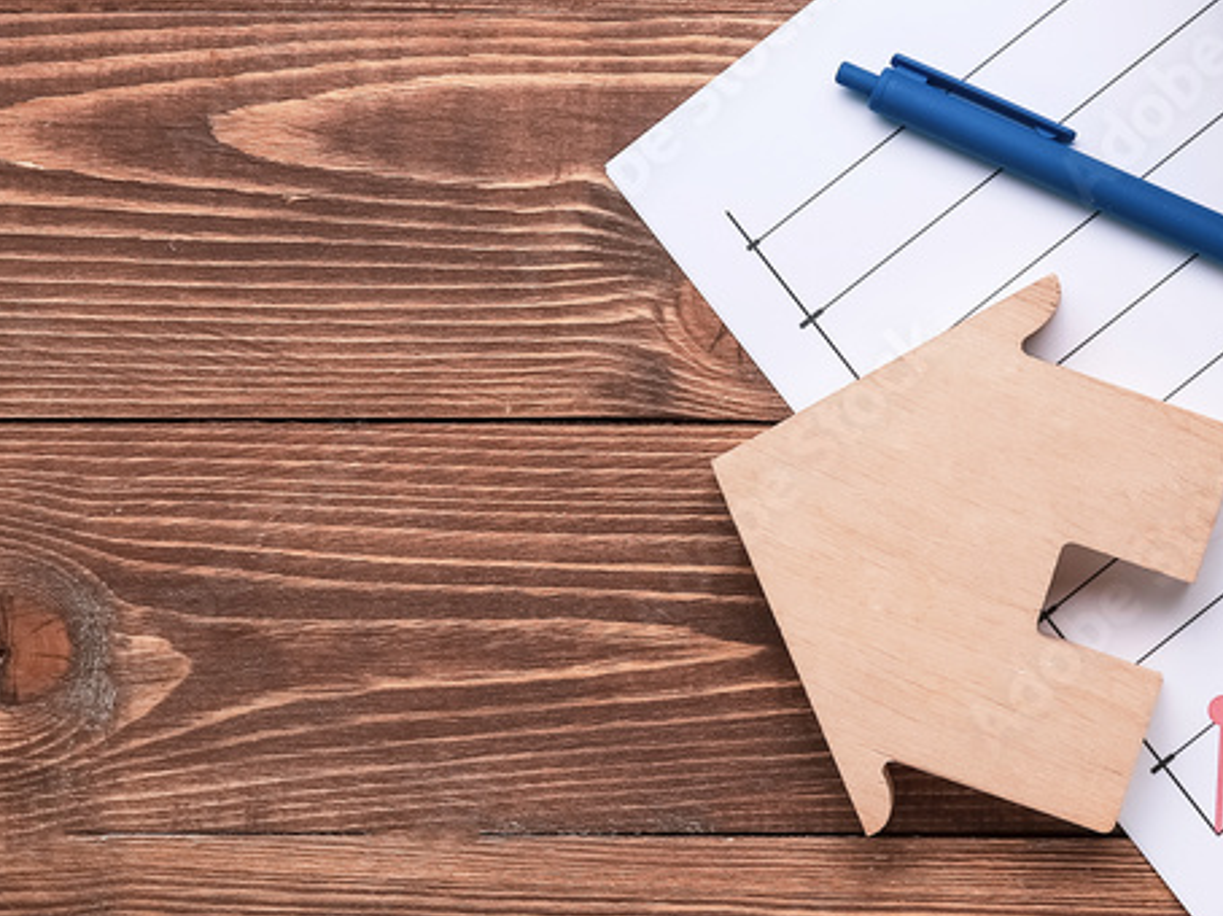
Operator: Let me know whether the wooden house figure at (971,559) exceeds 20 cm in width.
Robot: No.
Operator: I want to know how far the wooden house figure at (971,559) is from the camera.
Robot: The wooden house figure at (971,559) sits about 61.4 cm away.
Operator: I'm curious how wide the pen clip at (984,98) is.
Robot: Probably around 0.3 cm.
